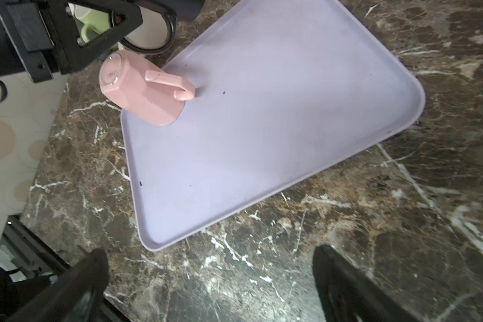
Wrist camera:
- Would a gripper starting at the right edge of the image have less or more risk of hitting the pink mug at pixel column 151, row 92 than one at the left edge?
- Less
- Rotating the image by a half turn, which half holds the pink mug at pixel column 151, row 92, left or right?
- Right
